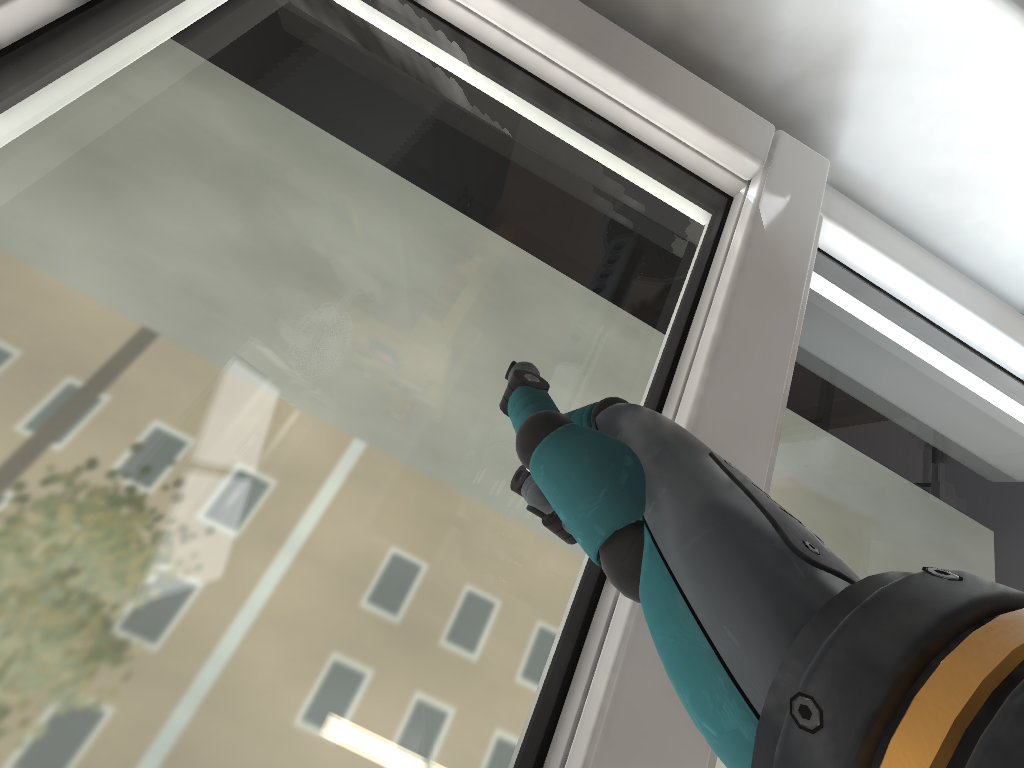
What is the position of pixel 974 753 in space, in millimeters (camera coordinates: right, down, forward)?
(46, 37, 37)

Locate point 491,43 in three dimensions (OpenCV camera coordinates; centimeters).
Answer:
(-1.9, -30.9, 33.6)

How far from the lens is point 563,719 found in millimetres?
197

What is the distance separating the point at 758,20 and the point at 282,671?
7.113 ft

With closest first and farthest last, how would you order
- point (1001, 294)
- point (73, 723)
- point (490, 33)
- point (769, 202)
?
1. point (769, 202)
2. point (490, 33)
3. point (1001, 294)
4. point (73, 723)

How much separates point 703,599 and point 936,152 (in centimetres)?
51.6

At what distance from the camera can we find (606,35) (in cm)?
32.5

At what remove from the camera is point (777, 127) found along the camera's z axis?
0.38 metres

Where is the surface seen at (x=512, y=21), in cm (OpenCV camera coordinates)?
(0.0, -30.8, 31.5)

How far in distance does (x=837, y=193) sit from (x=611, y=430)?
0.47 m

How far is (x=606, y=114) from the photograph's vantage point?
0.34 metres

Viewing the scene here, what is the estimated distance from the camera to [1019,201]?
0.34 meters

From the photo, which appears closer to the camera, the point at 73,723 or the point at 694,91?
the point at 694,91

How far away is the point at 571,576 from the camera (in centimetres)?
184.1

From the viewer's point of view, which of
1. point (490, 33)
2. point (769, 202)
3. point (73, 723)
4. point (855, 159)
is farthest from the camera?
point (73, 723)

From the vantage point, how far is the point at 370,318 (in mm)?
1952

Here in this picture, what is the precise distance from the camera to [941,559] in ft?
8.03

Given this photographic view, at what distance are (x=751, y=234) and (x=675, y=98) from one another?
140 millimetres

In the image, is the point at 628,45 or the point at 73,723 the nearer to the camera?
the point at 628,45

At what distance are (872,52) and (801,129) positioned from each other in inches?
2.62

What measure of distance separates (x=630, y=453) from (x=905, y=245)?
52.0 cm

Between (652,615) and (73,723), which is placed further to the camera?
(73,723)

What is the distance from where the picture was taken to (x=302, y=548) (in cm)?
159.9
